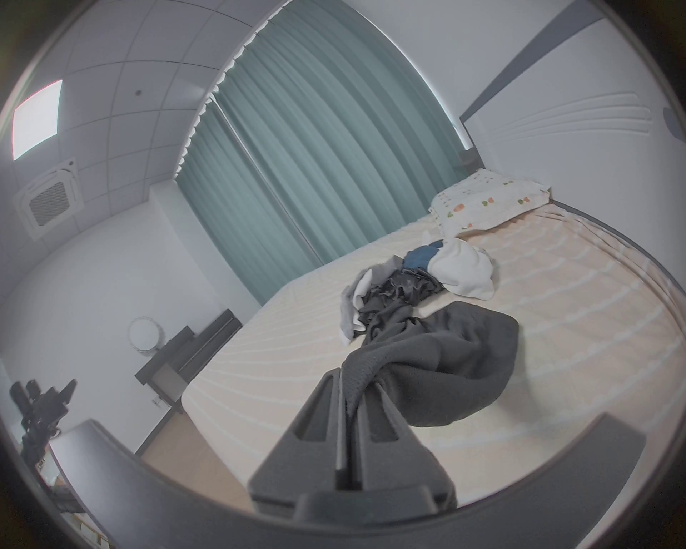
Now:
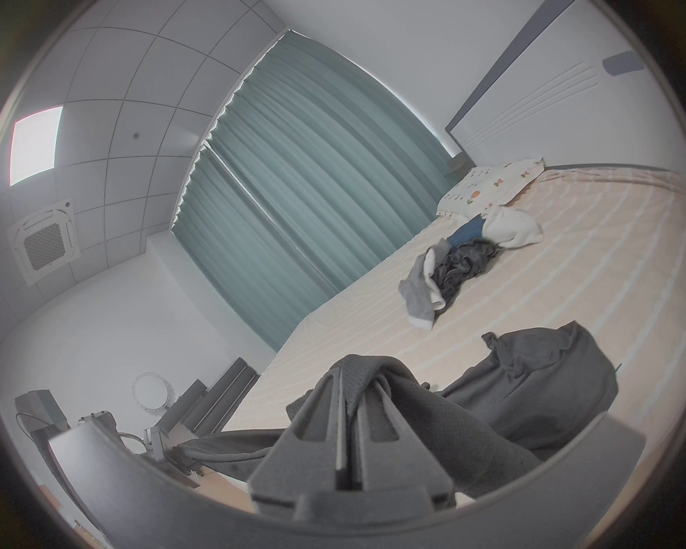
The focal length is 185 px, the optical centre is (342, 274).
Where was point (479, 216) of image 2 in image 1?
[440, 242]
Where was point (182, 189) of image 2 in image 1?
[186, 141]
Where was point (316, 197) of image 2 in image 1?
[313, 167]
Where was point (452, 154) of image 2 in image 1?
[466, 147]
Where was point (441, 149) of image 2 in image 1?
[455, 137]
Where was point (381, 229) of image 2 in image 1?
[374, 210]
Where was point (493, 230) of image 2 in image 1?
[438, 269]
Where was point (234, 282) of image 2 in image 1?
[229, 238]
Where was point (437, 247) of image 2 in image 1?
[378, 267]
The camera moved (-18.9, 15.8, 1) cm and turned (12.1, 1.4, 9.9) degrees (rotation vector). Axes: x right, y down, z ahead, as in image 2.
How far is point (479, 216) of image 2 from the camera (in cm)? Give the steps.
Match in image 1: (440, 242)
Lens distortion: too large to triangulate
Estimated depth ≈ 50.4 cm
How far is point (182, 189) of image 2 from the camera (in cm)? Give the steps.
Match in image 1: (186, 141)
Lens distortion: too large to triangulate
Estimated depth ≈ 202.2 cm
